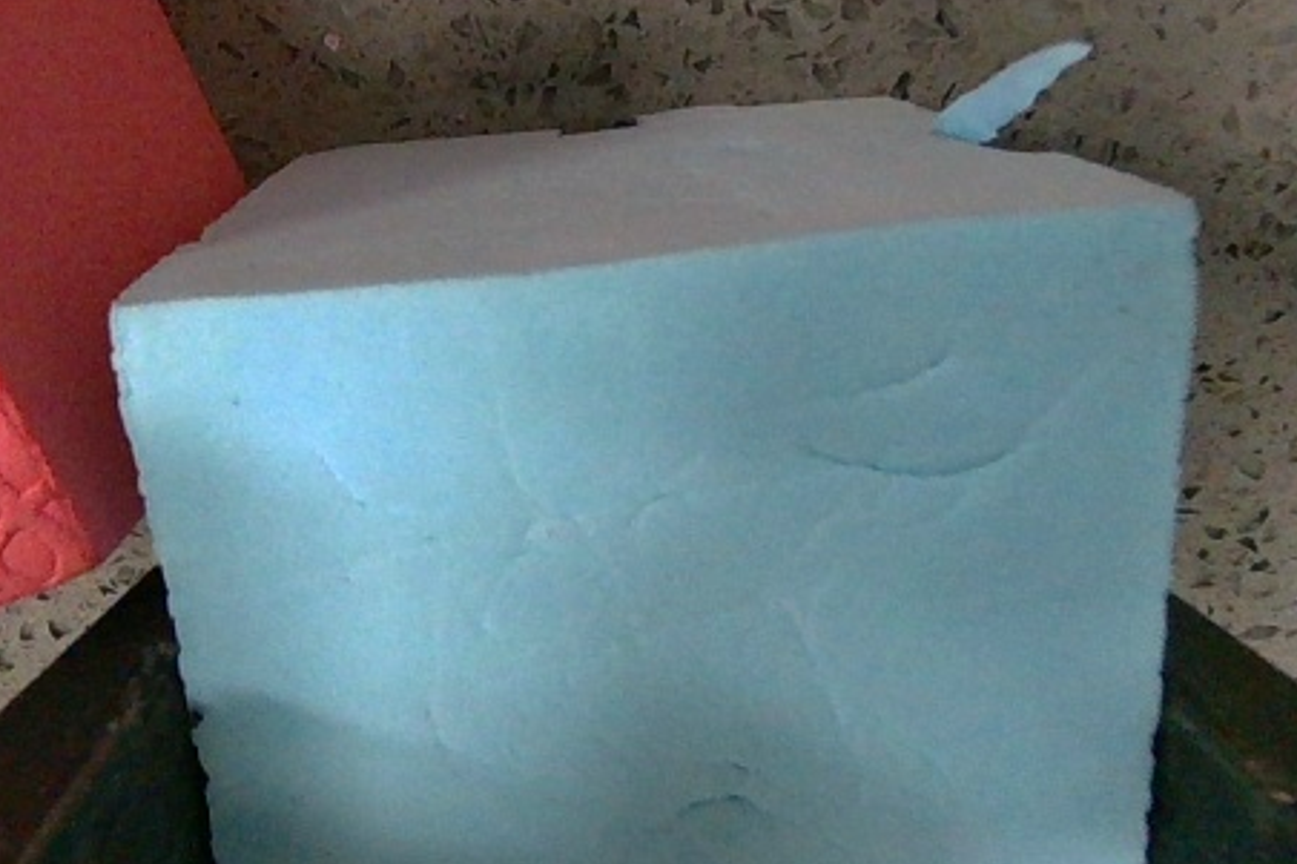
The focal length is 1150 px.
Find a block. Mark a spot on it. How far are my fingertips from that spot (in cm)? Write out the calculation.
Where the fingertips would meet: at (633, 514), depth ≈ 10.2 cm
Block: at (664, 506), depth ≈ 6.7 cm
Ahead = object depth - fingertip depth = 6.7 - 10.2 = -3.5 cm
Right of the fingertips ≈ -0.2 cm
Down from the fingertips ≈ -0.7 cm
Distance = sqrt(ahead^2 + right^2 + down^2) = sqrt((-3.5)^2 + (-0.2)^2 + (-0.7)^2) = 3.6 cm
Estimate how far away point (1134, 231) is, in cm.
6.3
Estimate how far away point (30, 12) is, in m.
0.086
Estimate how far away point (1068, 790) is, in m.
0.073
